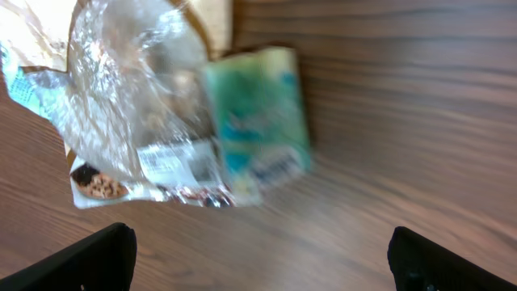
| claw alignment to the small green packet at x=252, y=81 (cm; use signs: + is right and down) | (-0.3, -4.2) |
| forward distance from the jaw tips along the tool axis to the small green packet at x=252, y=81 (cm) | 6.8 |
